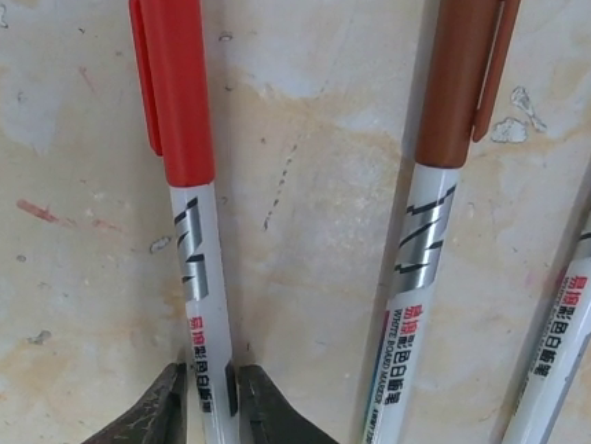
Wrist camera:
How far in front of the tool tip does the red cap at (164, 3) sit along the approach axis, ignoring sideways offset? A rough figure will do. roughly 1 in
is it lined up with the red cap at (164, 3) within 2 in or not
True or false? false
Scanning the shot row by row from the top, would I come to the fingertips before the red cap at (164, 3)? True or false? false
